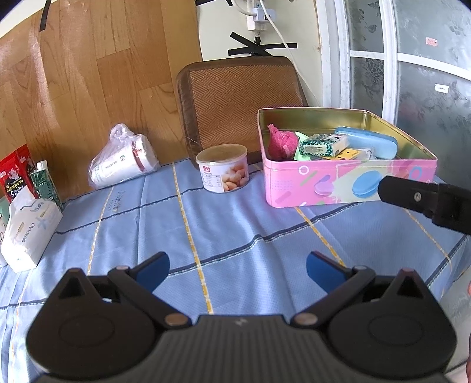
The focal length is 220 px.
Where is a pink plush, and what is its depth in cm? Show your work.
Location: (283, 143)
Opposite edges: (269, 142), (298, 142)
Size in the image = 298 - 269 = 29 px
Actual size ≈ 5.3 cm
Depth = focal length · actual size / size in the image = 220 · 5.3 / 29 = 40.2 cm
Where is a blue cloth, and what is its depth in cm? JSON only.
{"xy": [252, 247], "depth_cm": 24.8}
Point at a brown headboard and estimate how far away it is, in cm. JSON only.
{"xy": [103, 64], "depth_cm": 37.1}
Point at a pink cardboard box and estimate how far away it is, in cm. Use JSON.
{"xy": [329, 181], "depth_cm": 27.3}
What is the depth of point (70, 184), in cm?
46.8
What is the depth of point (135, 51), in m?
0.390
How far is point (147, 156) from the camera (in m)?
0.425
